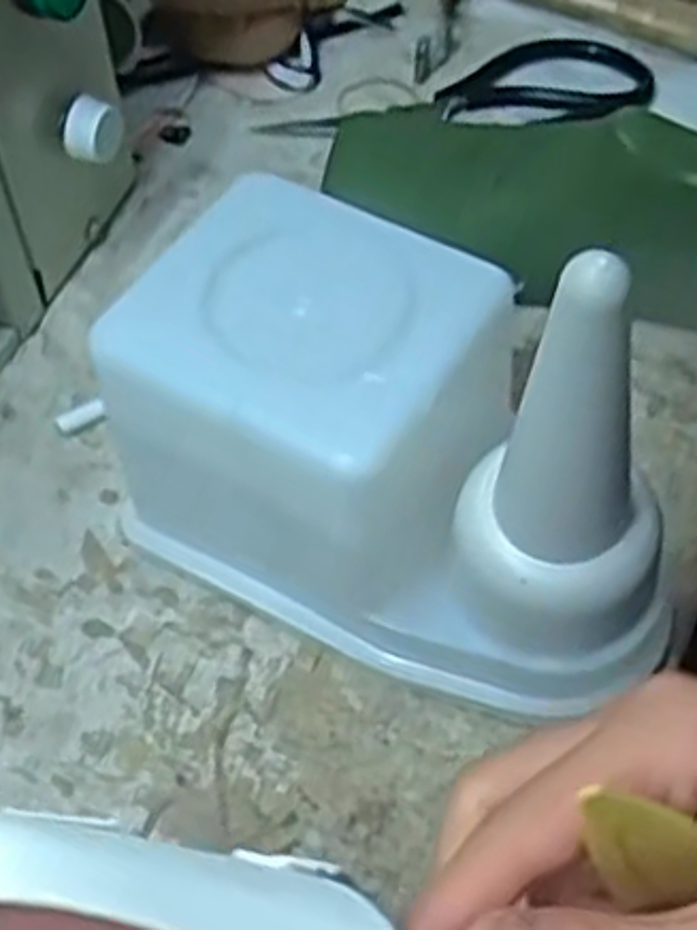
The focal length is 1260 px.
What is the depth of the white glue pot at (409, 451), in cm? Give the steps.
Opposite edges: (123, 528), (663, 528)
Actual size ≈ 19.1 cm
Size in the image = 663 - 123 = 540 px
Distance from the camera = focal length * actual size / size in the image = 1260 * 19.1 / 540 = 44.6 cm
